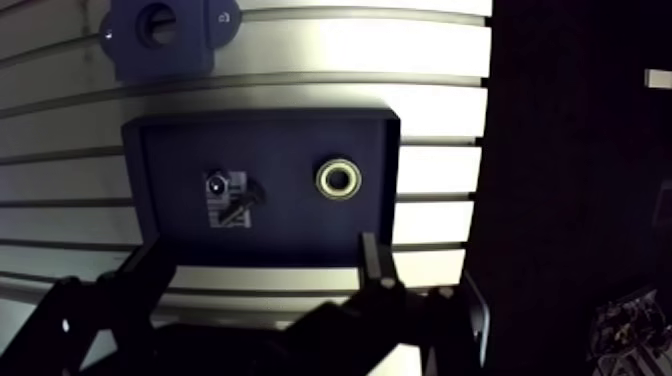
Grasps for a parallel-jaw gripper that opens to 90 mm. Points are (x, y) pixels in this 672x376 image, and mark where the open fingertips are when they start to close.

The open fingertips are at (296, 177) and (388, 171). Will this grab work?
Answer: No

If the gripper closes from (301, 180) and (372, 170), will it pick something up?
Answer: Yes

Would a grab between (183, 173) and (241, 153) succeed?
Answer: No

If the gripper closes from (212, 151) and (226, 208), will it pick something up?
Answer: Yes

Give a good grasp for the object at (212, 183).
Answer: [[196, 180], [244, 179]]

